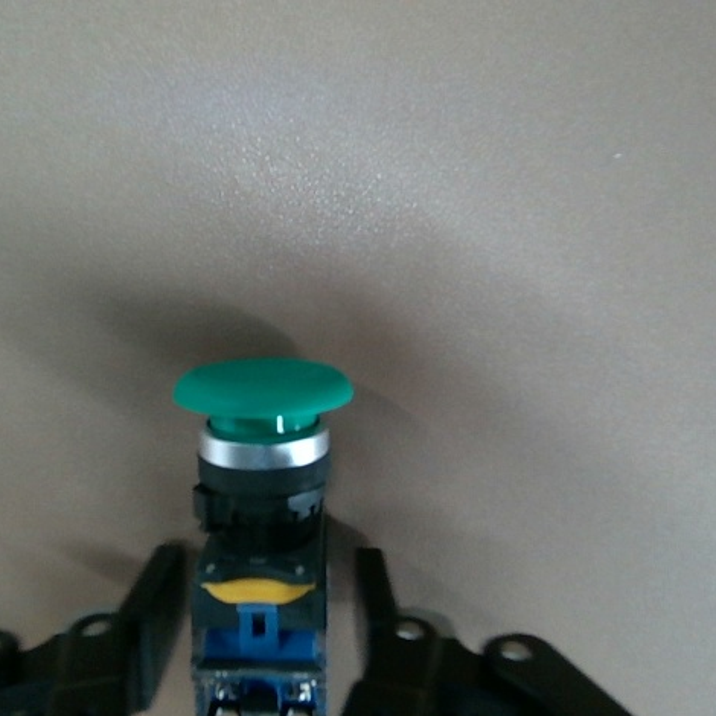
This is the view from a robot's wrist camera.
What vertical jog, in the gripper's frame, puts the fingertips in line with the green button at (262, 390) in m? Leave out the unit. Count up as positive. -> +0.059
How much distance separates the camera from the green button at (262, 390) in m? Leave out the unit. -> 0.123
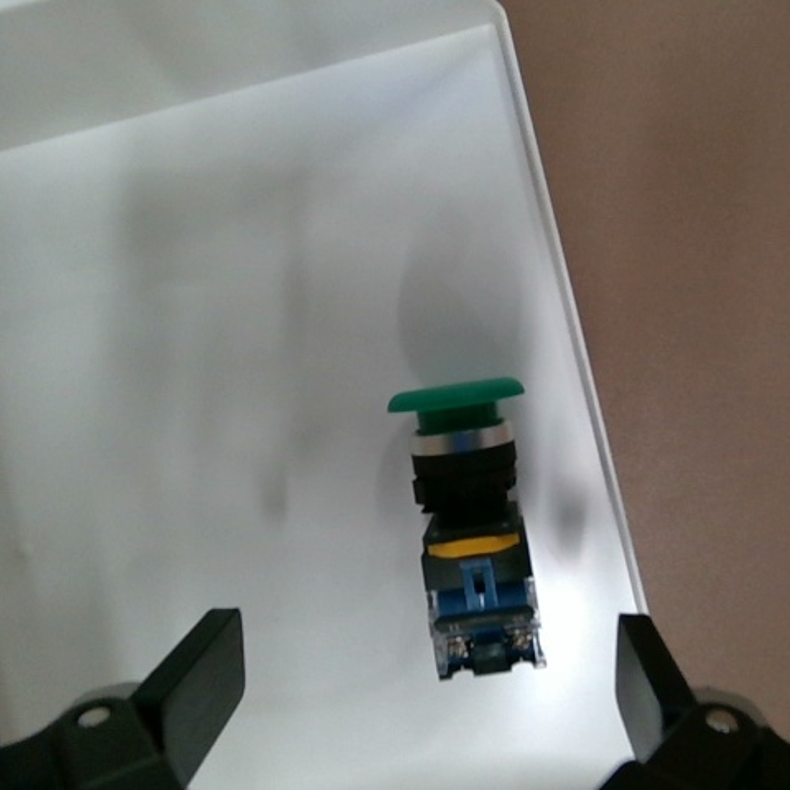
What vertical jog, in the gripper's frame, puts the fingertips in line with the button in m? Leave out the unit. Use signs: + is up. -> +0.025
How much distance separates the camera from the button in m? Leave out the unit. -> 0.168
